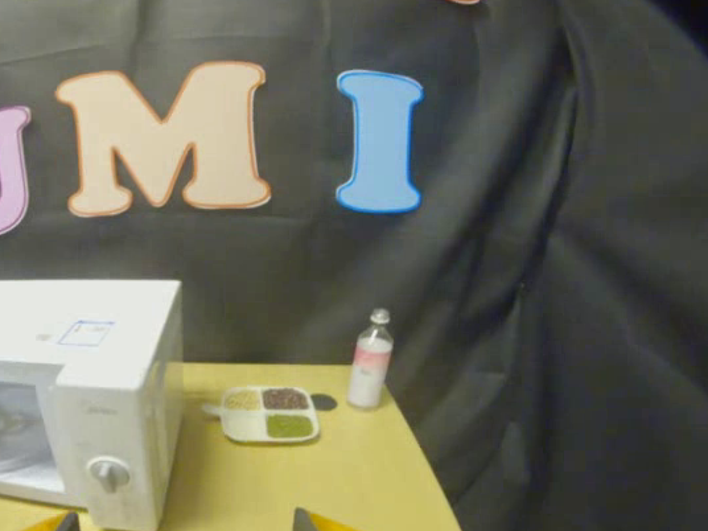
> Would you say the wooden table at x=248, y=519 or the point at x=89, y=94 is farther from the camera?
the point at x=89, y=94
> Would you say the small bottle at x=371, y=359 or the white microwave at x=79, y=387 is farther from the camera?
the small bottle
> Would you say the compartment tray at x=272, y=415 or the point at x=274, y=299 is farther from the camera?
the point at x=274, y=299
> Would you say the point at x=71, y=85 or the point at x=510, y=178 is farther from the camera?
the point at x=510, y=178
> Would you say the point at x=184, y=116 or the point at x=329, y=469 is farther from the camera?
the point at x=184, y=116
> what depth is the point at x=97, y=38 at
22.1 in
